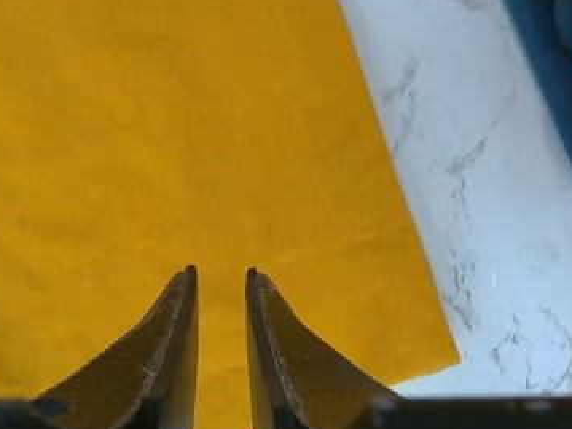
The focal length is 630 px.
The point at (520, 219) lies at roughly 21.8 cm from the camera.
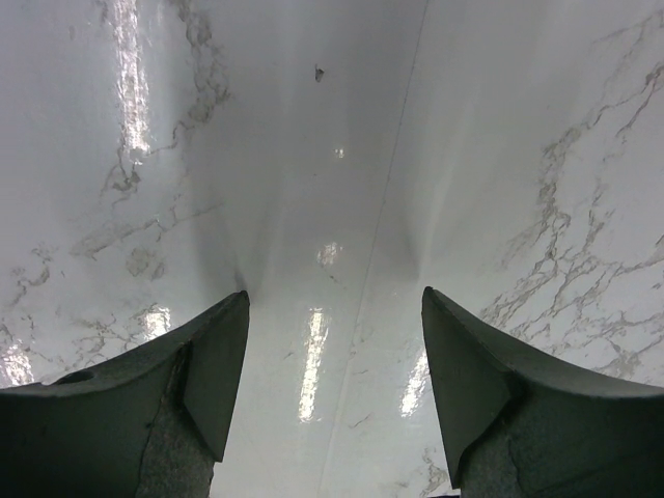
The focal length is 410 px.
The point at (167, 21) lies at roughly 10.3 cm from the camera.
